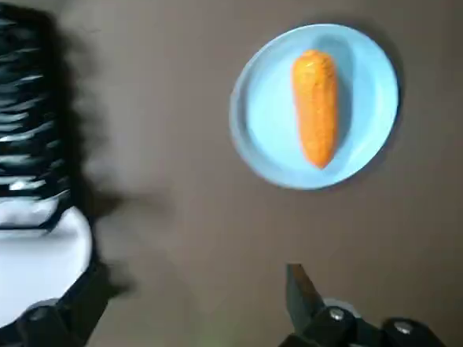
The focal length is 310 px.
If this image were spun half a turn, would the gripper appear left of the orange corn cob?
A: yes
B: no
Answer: B
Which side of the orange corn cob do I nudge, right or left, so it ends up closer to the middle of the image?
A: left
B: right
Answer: B
